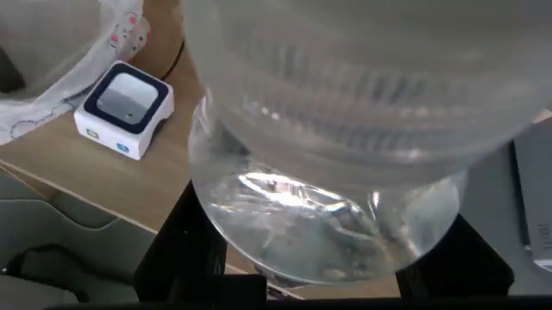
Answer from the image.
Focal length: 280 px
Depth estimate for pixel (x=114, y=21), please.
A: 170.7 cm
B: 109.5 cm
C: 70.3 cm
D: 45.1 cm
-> D
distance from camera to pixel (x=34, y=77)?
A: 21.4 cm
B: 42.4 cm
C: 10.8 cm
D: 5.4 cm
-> B
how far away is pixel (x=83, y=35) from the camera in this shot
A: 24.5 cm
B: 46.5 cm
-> B
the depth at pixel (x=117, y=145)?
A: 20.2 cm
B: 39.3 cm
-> B
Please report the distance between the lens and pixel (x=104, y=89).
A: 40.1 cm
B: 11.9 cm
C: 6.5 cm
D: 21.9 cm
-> A
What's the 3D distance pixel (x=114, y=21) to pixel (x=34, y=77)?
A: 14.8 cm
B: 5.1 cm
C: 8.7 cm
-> A
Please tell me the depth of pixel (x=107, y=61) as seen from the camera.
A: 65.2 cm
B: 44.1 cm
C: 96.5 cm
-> B
